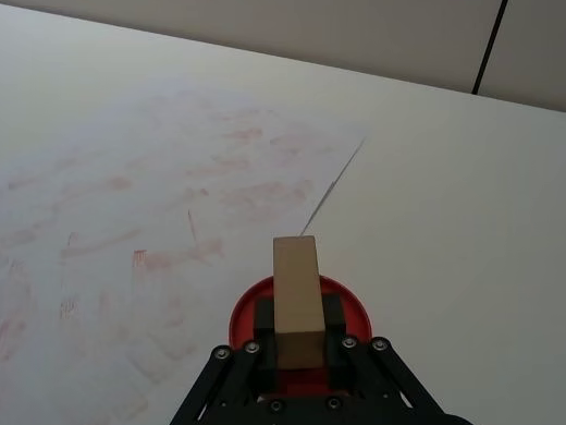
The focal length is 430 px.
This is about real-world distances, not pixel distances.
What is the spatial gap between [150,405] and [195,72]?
30.9 cm

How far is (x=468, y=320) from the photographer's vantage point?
0.701 feet

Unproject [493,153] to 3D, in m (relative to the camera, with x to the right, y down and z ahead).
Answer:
(0.157, -0.044, 0.317)

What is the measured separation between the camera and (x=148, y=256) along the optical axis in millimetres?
239

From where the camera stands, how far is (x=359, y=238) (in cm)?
25.2

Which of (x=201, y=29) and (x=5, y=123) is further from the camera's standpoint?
(x=201, y=29)

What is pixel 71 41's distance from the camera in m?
0.448

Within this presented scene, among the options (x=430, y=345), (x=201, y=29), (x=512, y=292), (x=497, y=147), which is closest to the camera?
(x=430, y=345)

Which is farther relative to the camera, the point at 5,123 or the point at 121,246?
the point at 5,123

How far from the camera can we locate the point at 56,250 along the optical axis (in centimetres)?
24.0

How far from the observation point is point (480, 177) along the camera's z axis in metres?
0.296

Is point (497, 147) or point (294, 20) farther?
point (294, 20)

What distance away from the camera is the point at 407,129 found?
0.339 metres

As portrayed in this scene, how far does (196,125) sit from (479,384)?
0.839 ft

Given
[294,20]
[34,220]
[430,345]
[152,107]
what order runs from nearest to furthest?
[430,345]
[34,220]
[152,107]
[294,20]

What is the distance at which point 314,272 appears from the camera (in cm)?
17.2

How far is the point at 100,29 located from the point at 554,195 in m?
0.473

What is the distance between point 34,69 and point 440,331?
0.413 metres

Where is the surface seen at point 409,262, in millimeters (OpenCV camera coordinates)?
(71, 28, 240)

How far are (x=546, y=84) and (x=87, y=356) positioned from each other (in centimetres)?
39.3

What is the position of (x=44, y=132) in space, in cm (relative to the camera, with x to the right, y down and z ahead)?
(-18.2, -6.1, 32.4)

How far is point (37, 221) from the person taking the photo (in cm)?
25.5

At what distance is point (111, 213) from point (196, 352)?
0.111 m
